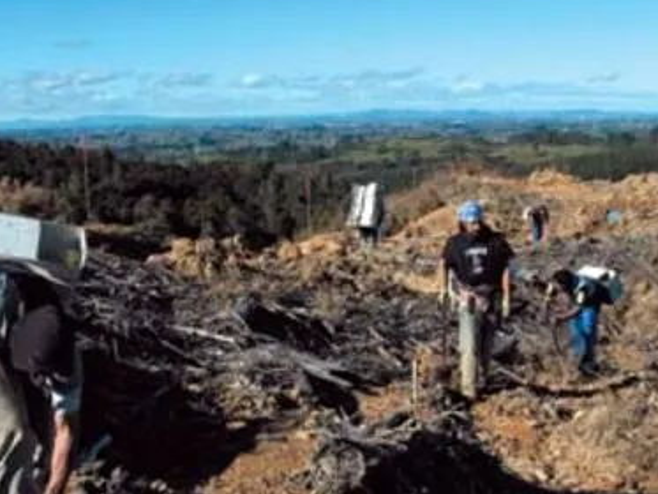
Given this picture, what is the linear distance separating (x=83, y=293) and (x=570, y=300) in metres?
4.69

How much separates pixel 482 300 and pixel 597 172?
166 ft

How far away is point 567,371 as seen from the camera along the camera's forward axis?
9352mm

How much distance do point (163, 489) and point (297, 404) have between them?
222cm

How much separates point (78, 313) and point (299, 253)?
827 cm

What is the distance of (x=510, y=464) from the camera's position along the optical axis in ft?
24.2

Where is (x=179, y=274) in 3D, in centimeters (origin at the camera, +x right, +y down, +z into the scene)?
(-159, 29, 1221)

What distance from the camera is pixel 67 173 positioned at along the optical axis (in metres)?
29.6

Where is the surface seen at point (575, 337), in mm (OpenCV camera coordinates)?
(2111, 776, 9848)

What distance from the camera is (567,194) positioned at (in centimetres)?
2340

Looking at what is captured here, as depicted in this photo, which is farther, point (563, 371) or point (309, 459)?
point (563, 371)

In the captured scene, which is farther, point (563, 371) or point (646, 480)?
point (563, 371)

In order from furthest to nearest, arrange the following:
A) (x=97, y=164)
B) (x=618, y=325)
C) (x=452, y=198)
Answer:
(x=97, y=164)
(x=452, y=198)
(x=618, y=325)

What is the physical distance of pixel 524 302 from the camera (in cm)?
1271

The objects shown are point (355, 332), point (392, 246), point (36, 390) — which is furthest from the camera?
point (392, 246)

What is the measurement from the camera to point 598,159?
64.6 meters

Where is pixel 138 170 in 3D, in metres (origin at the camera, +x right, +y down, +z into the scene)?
(-5.57, -2.24, 33.58)

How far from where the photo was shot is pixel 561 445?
7.82 meters

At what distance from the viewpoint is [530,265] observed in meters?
15.6

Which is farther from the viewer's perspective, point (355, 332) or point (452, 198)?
point (452, 198)

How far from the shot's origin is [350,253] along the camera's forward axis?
1685 cm

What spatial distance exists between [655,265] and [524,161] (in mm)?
57190

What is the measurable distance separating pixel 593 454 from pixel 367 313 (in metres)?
4.15
